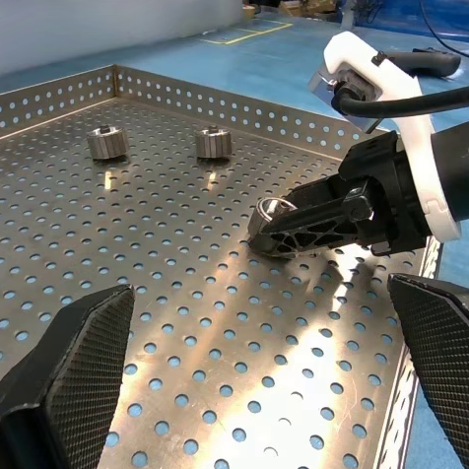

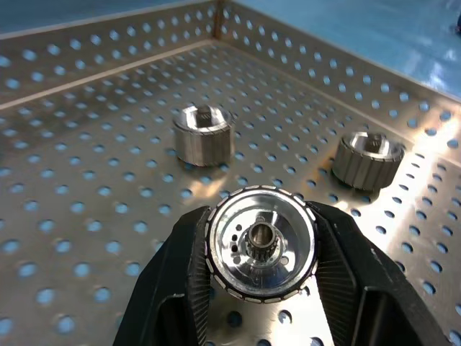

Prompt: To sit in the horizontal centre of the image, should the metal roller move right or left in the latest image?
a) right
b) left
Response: b

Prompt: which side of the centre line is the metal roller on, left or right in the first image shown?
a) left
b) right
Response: a

